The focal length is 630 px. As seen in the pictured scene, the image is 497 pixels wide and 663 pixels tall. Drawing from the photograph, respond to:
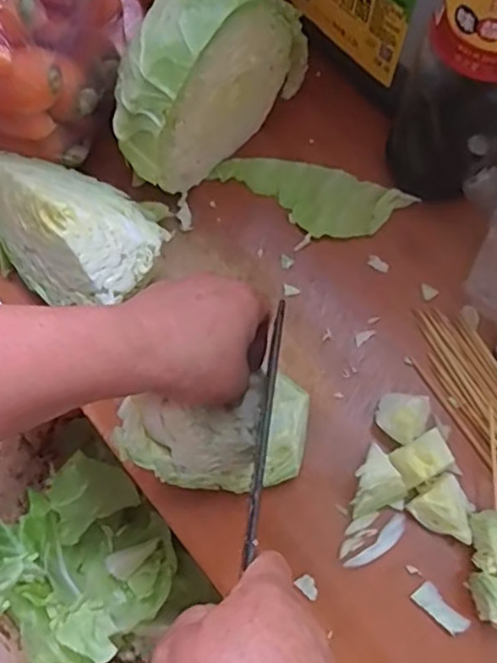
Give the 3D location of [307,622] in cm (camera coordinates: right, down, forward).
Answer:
(2.5, 12.6, 27.1)

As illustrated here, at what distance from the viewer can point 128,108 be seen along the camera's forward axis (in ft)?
1.386

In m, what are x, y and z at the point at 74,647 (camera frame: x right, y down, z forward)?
(-0.147, 0.267, 0.522)

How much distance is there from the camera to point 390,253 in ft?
1.622

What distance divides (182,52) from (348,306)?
214 mm

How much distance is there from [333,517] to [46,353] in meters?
0.246

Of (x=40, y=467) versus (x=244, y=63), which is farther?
(x=40, y=467)

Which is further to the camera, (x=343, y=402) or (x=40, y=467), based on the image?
(x=40, y=467)

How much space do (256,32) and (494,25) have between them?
15.2cm

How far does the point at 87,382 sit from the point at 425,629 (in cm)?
28.0

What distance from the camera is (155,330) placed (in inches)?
12.61

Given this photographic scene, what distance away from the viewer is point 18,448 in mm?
617

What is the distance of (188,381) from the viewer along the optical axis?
13.20 inches

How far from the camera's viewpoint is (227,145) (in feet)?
1.658

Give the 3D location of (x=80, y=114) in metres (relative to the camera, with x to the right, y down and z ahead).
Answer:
(-0.124, -0.160, 0.465)

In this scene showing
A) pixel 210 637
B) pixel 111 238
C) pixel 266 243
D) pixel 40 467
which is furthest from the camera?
pixel 40 467

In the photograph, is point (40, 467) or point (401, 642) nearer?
point (401, 642)

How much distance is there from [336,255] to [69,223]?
7.98 inches

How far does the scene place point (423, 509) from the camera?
16.70 inches

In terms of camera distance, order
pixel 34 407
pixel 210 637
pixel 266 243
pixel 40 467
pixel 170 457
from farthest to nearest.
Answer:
1. pixel 40 467
2. pixel 266 243
3. pixel 170 457
4. pixel 34 407
5. pixel 210 637

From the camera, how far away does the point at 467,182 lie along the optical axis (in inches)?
18.81

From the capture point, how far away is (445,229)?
493 millimetres

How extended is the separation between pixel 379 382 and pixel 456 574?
0.455 feet
